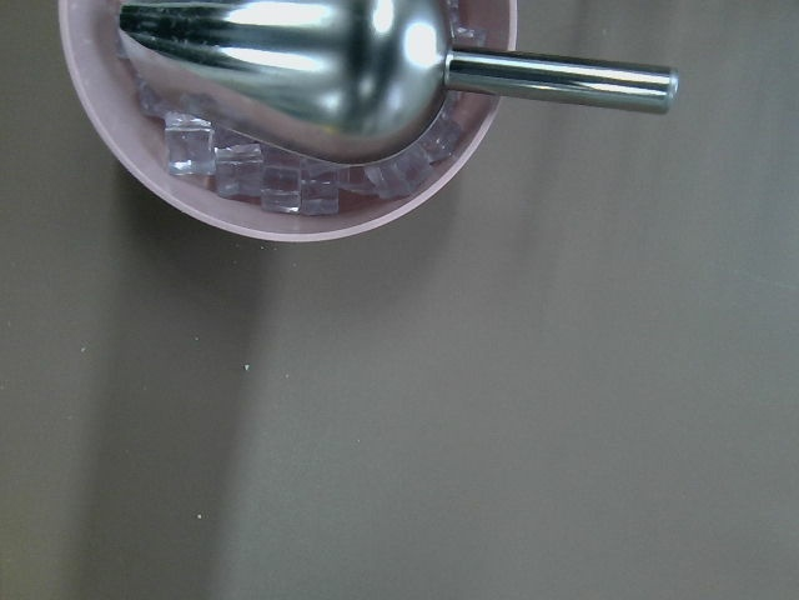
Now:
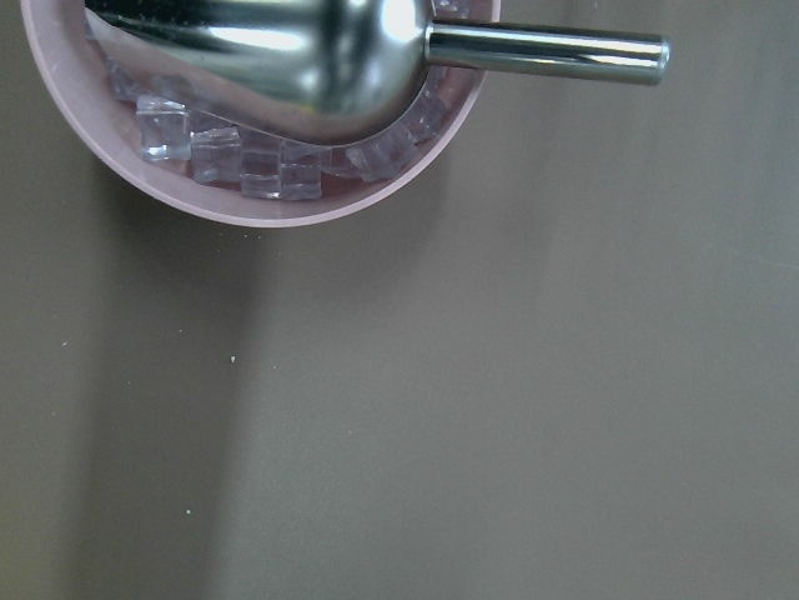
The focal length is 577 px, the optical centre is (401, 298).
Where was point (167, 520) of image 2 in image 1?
[177, 524]
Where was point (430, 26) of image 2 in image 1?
[450, 54]
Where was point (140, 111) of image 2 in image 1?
[168, 128]
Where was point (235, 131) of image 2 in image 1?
[257, 148]
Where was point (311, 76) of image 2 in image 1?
[335, 98]
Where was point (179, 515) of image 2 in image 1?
[187, 519]
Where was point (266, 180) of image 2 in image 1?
[286, 195]
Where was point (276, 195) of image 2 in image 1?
[295, 210]
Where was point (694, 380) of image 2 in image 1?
[695, 397]
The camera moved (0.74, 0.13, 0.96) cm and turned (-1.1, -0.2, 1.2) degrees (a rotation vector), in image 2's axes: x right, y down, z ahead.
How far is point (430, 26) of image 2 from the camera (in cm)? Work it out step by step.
Match in image 1: (450, 54)
Lens distortion: small
Without the rotation = (450, 54) rotated by (1.1, 0.2, -1.2) degrees = (447, 40)
Shift in x = 447 − 430 = 17 px
Pixels from centre = 447 − 401 = 46 px
Depth = (focal length × move right − pixels from centre × move ahead) ÷ shift = (577 × 0.74 − 46 × 0.96) ÷ 17 = (426.98 − 44.16) ÷ 17 = 382.82 ÷ 17 = 22.5 cm
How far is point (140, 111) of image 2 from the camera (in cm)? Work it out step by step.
Match in image 1: (168, 128)
Lens distortion: small
Without the rotation = (168, 128) rotated by (1.1, 0.2, -1.2) degrees = (165, 121)
Shift in x = 165 − 140 = 25 px
Pixels from centre = 165 − 401 = -236 px
Depth = (focal length × move right − pixels from centre × move ahead) ÷ shift = (577 × 0.74 − (-236) × 0.96) ÷ 25 = (426.98 − (-226.56)) ÷ 25 = 653.54 ÷ 25 = 26.1 cm
